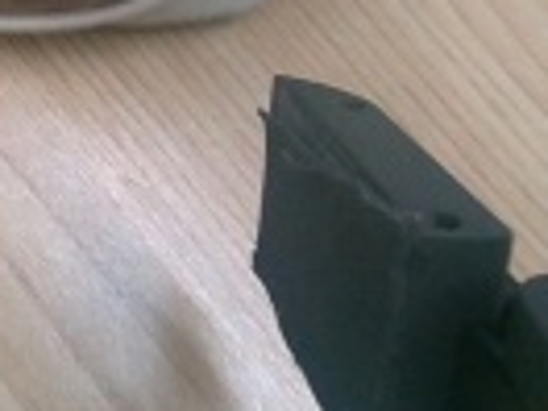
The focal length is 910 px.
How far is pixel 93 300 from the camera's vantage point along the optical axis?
5.37 inches

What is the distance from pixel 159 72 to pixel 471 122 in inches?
2.06

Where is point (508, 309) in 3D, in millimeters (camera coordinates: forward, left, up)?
(80, -18, -8)

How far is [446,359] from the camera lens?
0.082 meters

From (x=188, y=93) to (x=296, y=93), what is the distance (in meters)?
0.056

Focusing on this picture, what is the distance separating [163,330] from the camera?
138 mm

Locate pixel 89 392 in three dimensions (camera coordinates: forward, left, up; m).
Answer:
(0.132, 0.027, -0.027)

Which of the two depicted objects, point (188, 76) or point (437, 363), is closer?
point (437, 363)

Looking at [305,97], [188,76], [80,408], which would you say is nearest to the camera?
[305,97]

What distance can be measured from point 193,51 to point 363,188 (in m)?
0.079

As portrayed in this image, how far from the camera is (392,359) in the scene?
82mm

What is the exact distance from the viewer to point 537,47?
6.78 inches

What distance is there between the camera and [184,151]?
0.149 m

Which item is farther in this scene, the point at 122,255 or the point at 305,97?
the point at 122,255

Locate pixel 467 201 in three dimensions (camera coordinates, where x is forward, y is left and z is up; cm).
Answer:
(8.3, -1.5, 0.1)

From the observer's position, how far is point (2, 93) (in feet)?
0.475

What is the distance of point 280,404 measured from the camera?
138mm

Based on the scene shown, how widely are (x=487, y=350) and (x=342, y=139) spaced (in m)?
0.023

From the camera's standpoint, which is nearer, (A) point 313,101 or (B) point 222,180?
(A) point 313,101

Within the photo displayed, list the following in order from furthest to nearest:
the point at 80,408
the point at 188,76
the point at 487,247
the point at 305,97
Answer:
the point at 188,76, the point at 80,408, the point at 305,97, the point at 487,247

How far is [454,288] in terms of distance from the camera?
79mm
